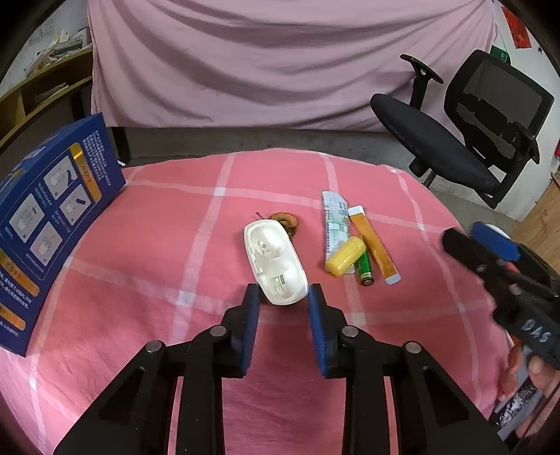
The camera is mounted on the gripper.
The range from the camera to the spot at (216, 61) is 0.585 m.
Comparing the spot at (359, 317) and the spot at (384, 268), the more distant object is the spot at (384, 268).
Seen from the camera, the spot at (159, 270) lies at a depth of 0.118 m.
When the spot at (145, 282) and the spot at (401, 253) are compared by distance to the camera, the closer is the spot at (145, 282).
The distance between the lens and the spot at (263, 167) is 0.207 m.
